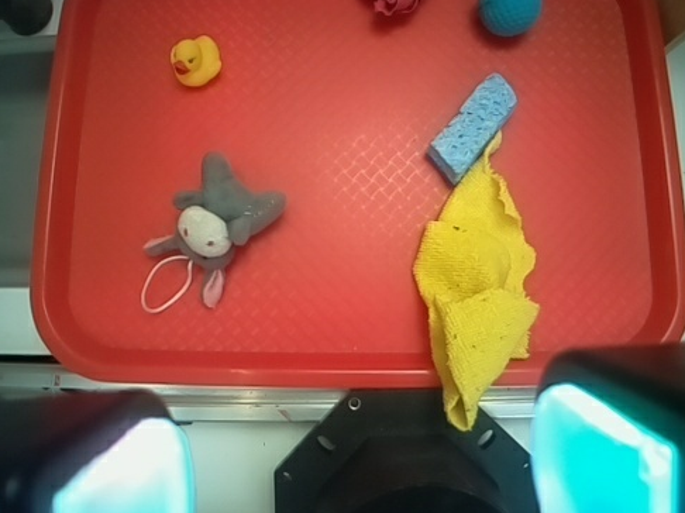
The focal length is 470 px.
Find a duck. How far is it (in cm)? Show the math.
Location: (193, 57)
Edges: (173, 67), (219, 56)
Apparent span = √((219 - 173)² + (67 - 56)²) = 47 px
Actual span ≈ 2.9 cm
Distance from the camera = focal length · actual span / apparent span = 470 · 2.9 / 47 = 29.0 cm
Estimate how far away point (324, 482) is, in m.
0.262
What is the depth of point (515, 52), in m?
0.315
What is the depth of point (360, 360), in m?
0.282
